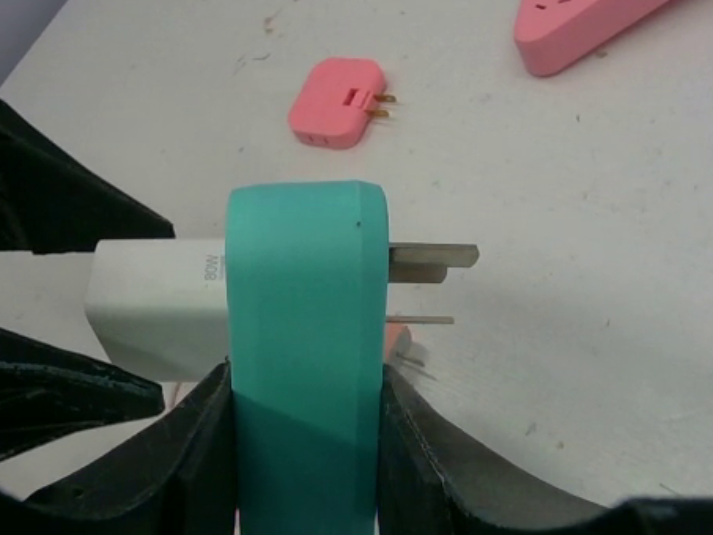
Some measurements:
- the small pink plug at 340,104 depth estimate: 42.6 cm.
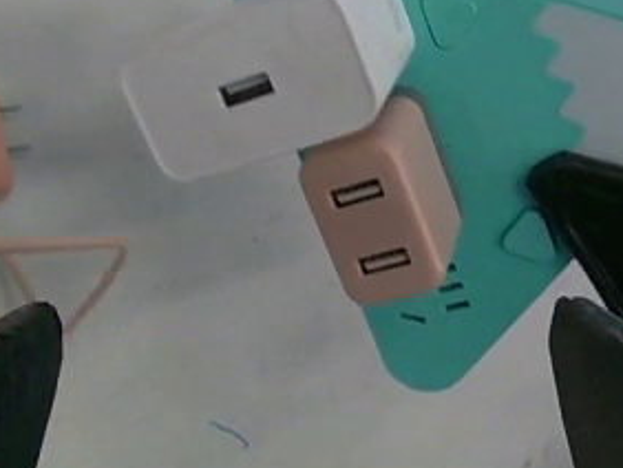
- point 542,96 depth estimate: 21.6 cm.
